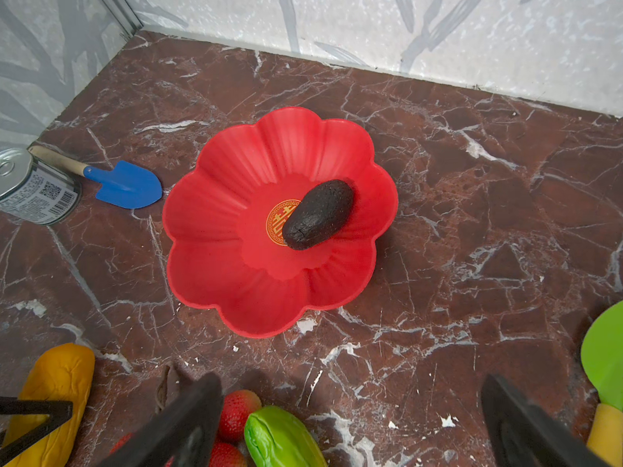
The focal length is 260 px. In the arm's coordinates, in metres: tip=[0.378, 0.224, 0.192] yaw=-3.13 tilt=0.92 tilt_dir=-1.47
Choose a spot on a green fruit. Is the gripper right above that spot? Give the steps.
Green fruit: at (282, 445)
Where the gripper would land: (367, 374)
Error right in the picture ~ -0.067 m
Error up in the picture ~ -0.045 m
Picture right, in the arm's axes = (cos(yaw), sin(yaw)) = (cos(-3.13), sin(-3.13)) = (-1.000, -0.012)
Picture up, in the arm's axes = (-sin(yaw), cos(yaw)) = (0.012, -1.000)
Move = error right * picture right + error up * picture up = -0.067 * (-1.000, -0.012) + (-0.045) * (0.012, -1.000) = (0.066, 0.046) m
Goal = tip + move = (0.378, 0.224) + (0.066, 0.046) = (0.444, 0.270) m
Distance to move = sqrt(0.066**2 + 0.046**2) = 0.080 m
Lined up (within 0.02 m)? 0.080 >= 0.02, so no
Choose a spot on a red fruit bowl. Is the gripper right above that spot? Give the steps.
Red fruit bowl: at (235, 271)
Where the gripper would land: (367, 374)
Error right in the picture ~ -0.145 m
Error up in the picture ~ 0.100 m
Picture right, in the arm's axes = (cos(yaw), sin(yaw)) = (cos(-3.13), sin(-3.13)) = (-1.000, -0.012)
Picture up, in the arm's axes = (-sin(yaw), cos(yaw)) = (0.012, -1.000)
Move = error right * picture right + error up * picture up = -0.145 * (-1.000, -0.012) + 0.100 * (0.012, -1.000) = (0.146, -0.098) m
Goal = tip + move = (0.378, 0.224) + (0.146, -0.098) = (0.524, 0.126) m
Distance to move = sqrt(0.146**2 + (-0.098)**2) = 0.176 m
Lined up (within 0.02 m)? 0.176 >= 0.02, so no
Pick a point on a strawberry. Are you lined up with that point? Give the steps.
Strawberry: at (243, 401)
Where the gripper would land: (367, 374)
Error right in the picture ~ -0.111 m
Error up in the picture ~ -0.019 m
Picture right, in the arm's axes = (cos(yaw), sin(yaw)) = (cos(-3.13), sin(-3.13)) = (-1.000, -0.012)
Picture up, in the arm's axes = (-sin(yaw), cos(yaw)) = (0.012, -1.000)
Move = error right * picture right + error up * picture up = -0.111 * (-1.000, -0.012) + (-0.019) * (0.012, -1.000) = (0.111, 0.020) m
Goal = tip + move = (0.378, 0.224) + (0.111, 0.020) = (0.489, 0.244) m
Distance to move = sqrt(0.111**2 + 0.020**2) = 0.113 m
Lined up (within 0.02 m)? 0.113 >= 0.02, so no
